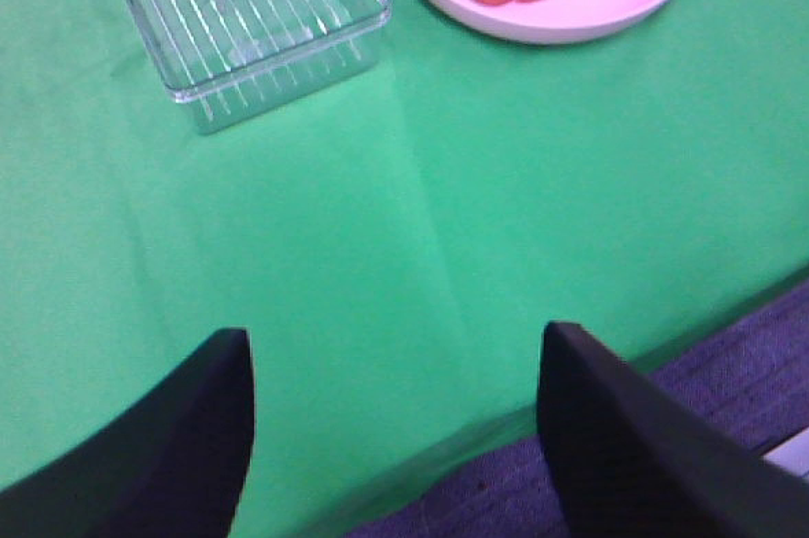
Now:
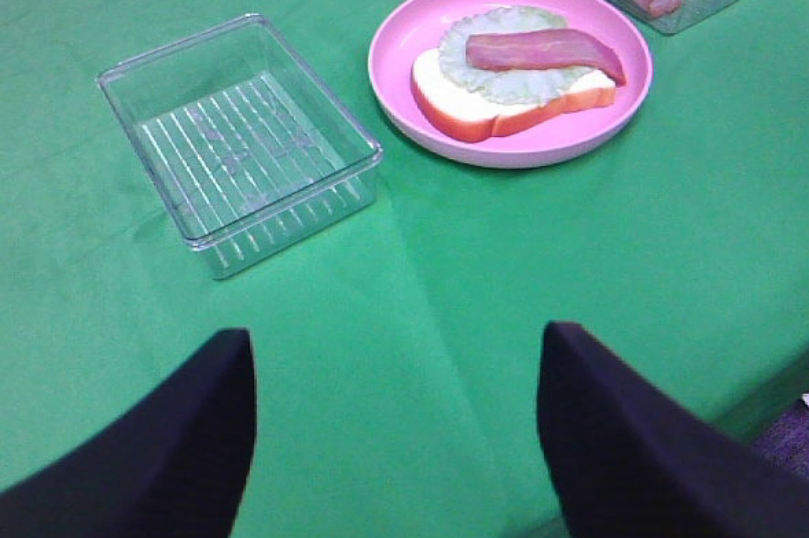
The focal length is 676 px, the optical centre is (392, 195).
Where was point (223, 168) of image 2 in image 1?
[211, 3]
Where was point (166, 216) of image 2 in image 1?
[147, 55]
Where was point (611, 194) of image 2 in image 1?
[633, 83]
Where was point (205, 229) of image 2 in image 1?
[190, 78]
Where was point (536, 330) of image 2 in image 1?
[531, 223]
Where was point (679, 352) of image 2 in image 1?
[672, 261]
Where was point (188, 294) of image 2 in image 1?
[170, 145]
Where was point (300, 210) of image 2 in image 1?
[296, 67]
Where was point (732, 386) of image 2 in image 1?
[718, 300]
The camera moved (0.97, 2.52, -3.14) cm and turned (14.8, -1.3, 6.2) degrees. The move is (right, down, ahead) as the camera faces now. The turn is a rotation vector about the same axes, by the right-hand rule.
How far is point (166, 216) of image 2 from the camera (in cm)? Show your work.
In image 1: (147, 55)
Lens distortion: small
With the camera's turn undone = (147, 55) rotated by (-14.8, 1.3, -6.2) degrees = (164, 257)
Parallax in y = 257 − 216 = 41 px
Pixels from centre = 257 − 195 = 62 px
Depth = (focal length × move down − pixels from centre × move ahead) ÷ parallax = (676 × 2.52 − 62 × (-3.14)) ÷ 41 = (1703.52 − (-194.68)) ÷ 41 = 1898.2 ÷ 41 = 46.3 cm
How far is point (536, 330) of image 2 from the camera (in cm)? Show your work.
In image 1: (531, 223)
Lens distortion: small
With the camera's turn undone = (531, 223) rotated by (-14.8, 1.3, -6.2) degrees = (566, 387)
Parallax in y = 387 − 330 = 57 px
Pixels from centre = 387 − 195 = 192 px
Depth = (focal length × move down − pixels from centre × move ahead) ÷ parallax = (676 × 2.52 − 192 × (-3.14)) ÷ 57 = (1703.52 − (-602.88)) ÷ 57 = 2306.4 ÷ 57 = 40.5 cm
